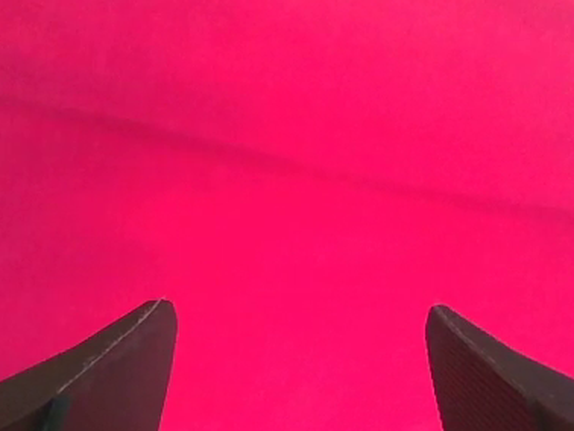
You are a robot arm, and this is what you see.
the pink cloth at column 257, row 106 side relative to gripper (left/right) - left
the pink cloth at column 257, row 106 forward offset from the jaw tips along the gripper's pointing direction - 13.2 cm
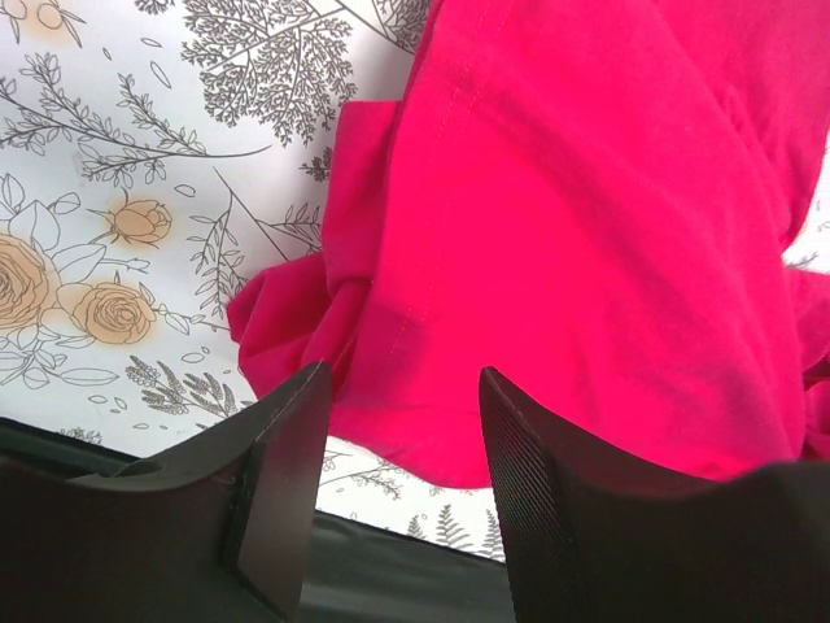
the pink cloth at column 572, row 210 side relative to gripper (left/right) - right
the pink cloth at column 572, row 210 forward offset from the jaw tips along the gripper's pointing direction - 7.2 cm
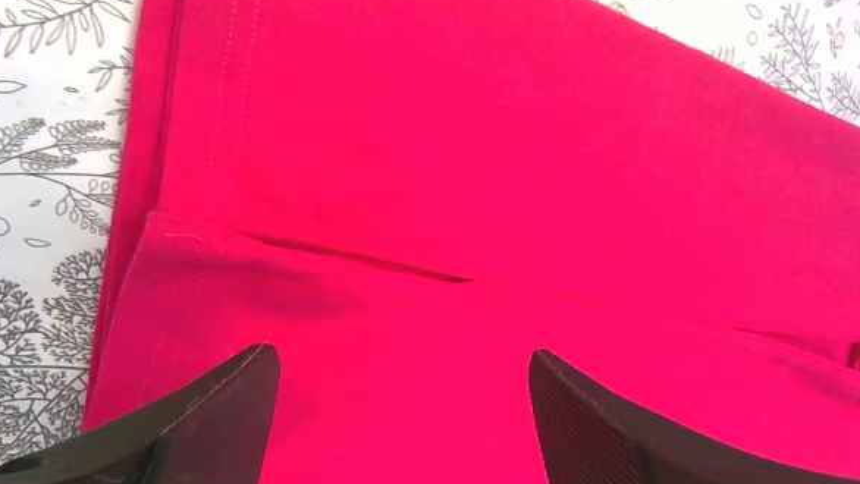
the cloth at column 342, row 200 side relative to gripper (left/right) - left
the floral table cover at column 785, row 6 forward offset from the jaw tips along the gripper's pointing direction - 18.9 cm
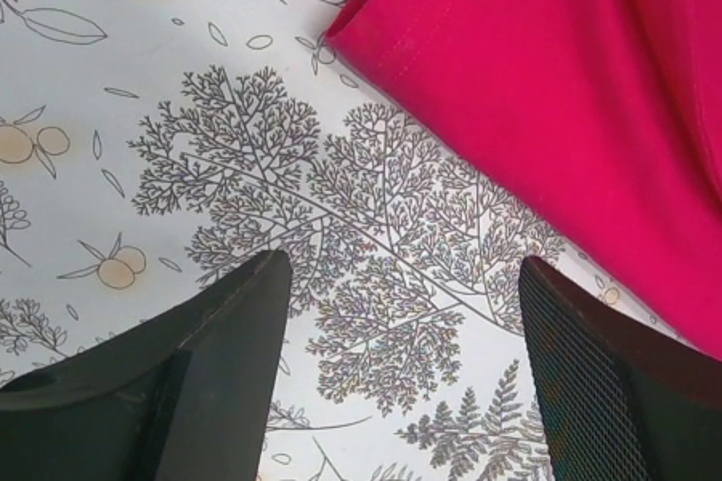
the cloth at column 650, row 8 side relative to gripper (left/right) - right
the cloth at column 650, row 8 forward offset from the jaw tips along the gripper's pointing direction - 9.8 cm
